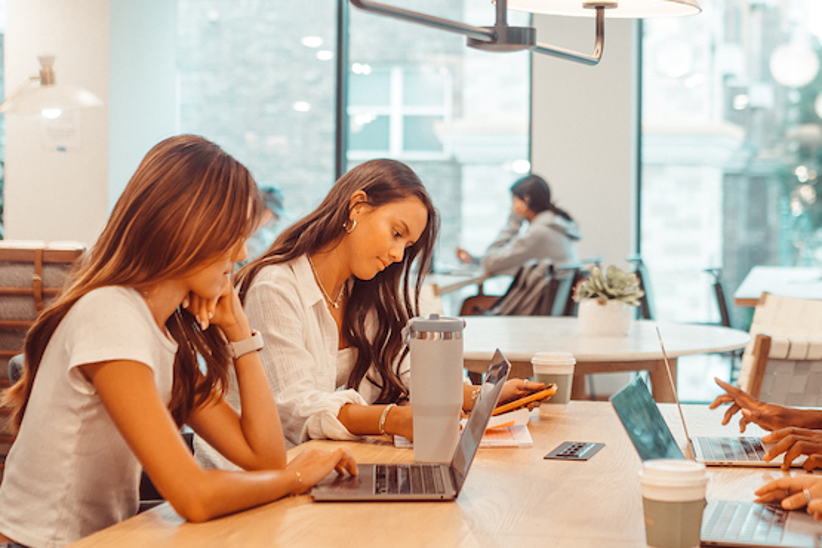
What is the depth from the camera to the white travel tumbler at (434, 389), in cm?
215.2
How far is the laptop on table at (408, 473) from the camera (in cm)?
207.6
